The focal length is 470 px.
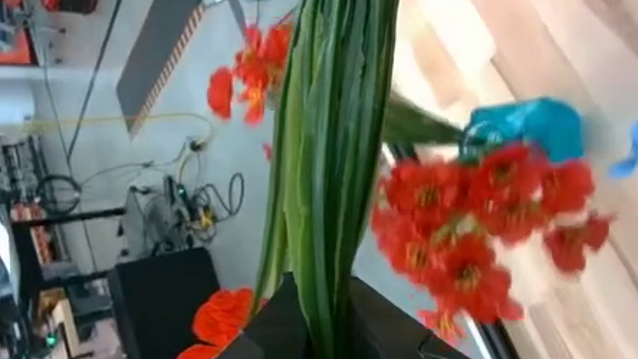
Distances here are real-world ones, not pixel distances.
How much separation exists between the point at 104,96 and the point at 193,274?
6.579 feet

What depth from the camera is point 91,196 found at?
13.110 ft

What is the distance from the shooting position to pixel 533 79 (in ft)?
1.53

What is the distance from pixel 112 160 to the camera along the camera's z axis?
12.526 feet

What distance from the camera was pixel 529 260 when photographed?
1.578 feet

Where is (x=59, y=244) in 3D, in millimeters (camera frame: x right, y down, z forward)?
(-2914, 729, 4943)

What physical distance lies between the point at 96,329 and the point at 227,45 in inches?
77.40

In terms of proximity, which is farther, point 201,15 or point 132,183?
point 132,183

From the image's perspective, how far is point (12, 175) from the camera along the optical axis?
5.29 m

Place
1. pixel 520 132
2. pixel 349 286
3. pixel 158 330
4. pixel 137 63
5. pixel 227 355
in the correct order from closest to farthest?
pixel 227 355 → pixel 349 286 → pixel 520 132 → pixel 158 330 → pixel 137 63

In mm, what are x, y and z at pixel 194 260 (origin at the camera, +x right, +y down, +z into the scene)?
(-734, 478, 2664)

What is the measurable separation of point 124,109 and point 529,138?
356.7 cm

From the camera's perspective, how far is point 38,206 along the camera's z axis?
3034 mm

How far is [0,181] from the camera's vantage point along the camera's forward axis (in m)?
5.20

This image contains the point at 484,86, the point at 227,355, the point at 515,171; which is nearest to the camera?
the point at 227,355

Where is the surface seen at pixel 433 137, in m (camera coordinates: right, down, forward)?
(0.083, -0.031, 0.356)

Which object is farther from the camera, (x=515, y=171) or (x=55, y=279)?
(x=55, y=279)

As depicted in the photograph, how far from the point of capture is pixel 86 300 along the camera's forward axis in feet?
8.85

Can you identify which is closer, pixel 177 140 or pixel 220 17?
pixel 220 17

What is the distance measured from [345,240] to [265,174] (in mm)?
2176

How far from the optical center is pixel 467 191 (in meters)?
0.23

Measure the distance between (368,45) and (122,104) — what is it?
3775 millimetres

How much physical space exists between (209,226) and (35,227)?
1229 mm
